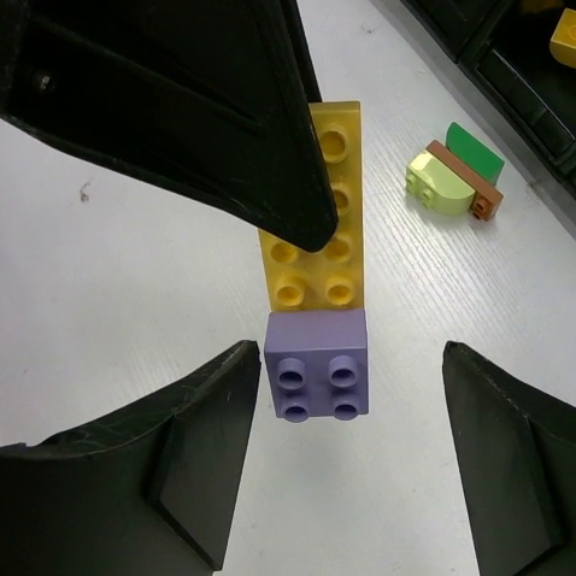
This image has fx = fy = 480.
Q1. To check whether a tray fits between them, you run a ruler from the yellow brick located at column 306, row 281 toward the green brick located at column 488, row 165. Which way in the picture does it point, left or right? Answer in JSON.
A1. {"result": "right"}

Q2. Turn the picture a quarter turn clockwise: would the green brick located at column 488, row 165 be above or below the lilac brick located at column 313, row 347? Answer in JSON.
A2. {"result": "below"}

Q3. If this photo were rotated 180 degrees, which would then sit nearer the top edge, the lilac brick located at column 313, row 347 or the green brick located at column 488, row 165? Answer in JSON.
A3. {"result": "the lilac brick"}

